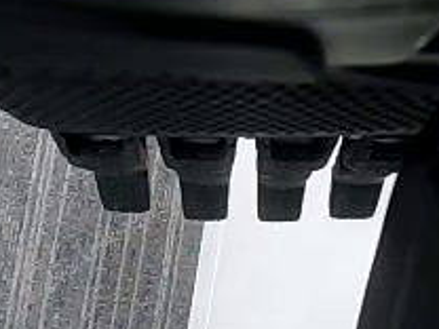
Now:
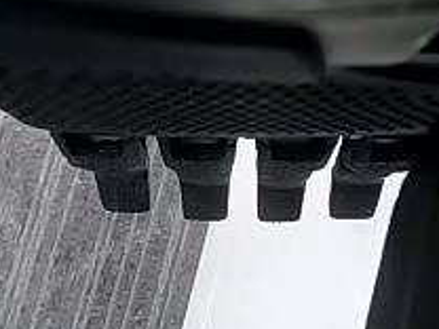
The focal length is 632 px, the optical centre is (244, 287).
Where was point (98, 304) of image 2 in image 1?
[104, 295]
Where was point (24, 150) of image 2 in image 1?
[13, 147]
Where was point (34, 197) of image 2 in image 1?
[29, 193]
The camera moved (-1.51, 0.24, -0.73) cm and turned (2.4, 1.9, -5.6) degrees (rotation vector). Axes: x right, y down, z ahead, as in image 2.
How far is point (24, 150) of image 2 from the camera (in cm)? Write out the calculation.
Match in image 1: (13, 147)
Lens distortion: small
With the camera's turn undone = (13, 147) rotated by (-2.4, -1.9, 5.6) degrees = (5, 150)
Shift in x = 5 - 24 = -19 px
Pixels from centre = 5 - 244 = -239 px
Depth = (focal length * move right - pixels from centre * move ahead) / shift = (632 * (-1.51) - (-239) * (-0.73)) / (-19) = (-954.32 - 174.47) / (-19) = -1128.79 / (-19) = 59.4 cm
